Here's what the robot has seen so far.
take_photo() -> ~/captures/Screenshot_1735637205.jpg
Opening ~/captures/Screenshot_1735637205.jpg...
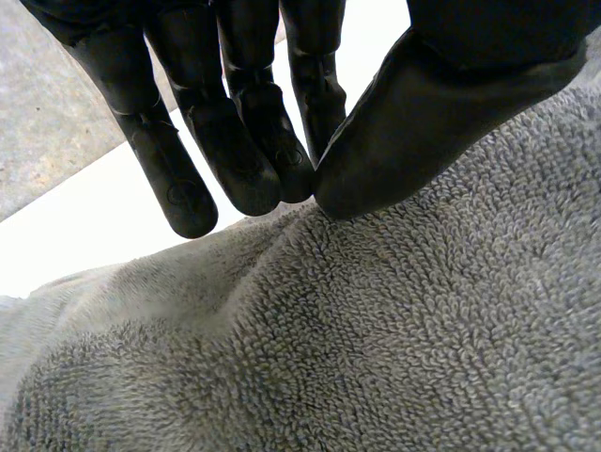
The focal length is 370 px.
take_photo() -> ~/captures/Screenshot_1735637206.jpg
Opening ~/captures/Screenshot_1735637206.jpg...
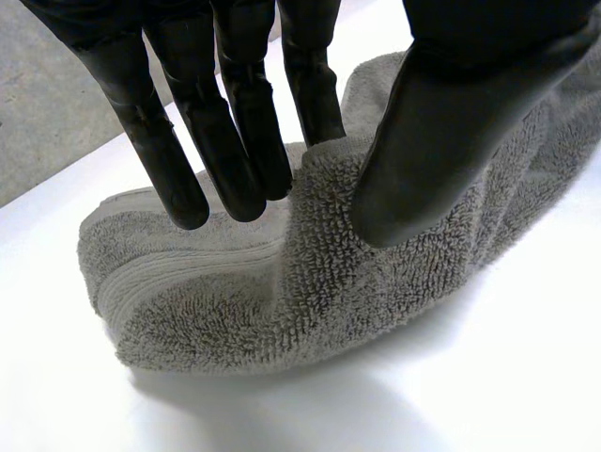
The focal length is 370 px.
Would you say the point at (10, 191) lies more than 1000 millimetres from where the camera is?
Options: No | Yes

No

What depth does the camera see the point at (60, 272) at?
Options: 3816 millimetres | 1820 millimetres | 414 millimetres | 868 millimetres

414 millimetres

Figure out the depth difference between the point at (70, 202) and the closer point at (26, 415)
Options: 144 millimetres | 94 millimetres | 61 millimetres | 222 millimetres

222 millimetres

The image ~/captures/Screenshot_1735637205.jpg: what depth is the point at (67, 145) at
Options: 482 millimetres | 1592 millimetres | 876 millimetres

482 millimetres

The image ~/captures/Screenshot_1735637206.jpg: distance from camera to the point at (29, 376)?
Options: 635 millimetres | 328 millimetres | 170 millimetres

328 millimetres

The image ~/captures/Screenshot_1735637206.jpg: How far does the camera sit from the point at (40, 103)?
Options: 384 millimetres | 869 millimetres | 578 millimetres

578 millimetres

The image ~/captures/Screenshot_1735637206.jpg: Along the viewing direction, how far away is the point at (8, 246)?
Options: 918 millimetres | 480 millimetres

480 millimetres

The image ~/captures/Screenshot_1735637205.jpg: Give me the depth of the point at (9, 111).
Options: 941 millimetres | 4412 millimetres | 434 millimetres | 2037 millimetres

434 millimetres

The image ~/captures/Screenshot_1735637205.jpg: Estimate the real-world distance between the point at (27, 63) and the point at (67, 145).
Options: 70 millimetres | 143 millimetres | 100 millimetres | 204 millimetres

100 millimetres

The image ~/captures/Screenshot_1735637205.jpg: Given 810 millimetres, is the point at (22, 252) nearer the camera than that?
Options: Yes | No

Yes

